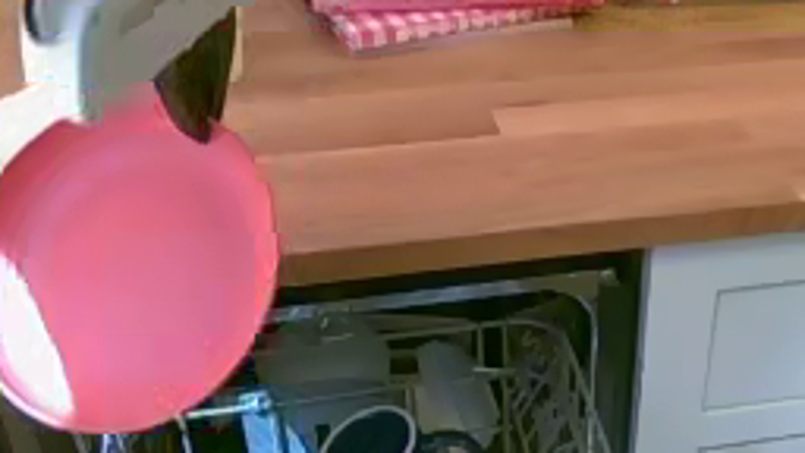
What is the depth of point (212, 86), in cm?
70.1
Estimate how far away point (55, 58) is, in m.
0.567
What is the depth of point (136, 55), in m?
0.601
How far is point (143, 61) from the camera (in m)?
0.609
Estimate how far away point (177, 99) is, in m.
0.695
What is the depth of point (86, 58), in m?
0.566
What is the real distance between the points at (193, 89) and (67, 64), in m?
0.122
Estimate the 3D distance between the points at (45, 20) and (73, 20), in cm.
1.3
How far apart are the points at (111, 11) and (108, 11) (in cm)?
0.2
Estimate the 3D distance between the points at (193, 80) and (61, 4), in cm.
13.3
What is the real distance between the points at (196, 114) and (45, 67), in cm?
13.4
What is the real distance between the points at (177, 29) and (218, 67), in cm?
7.4
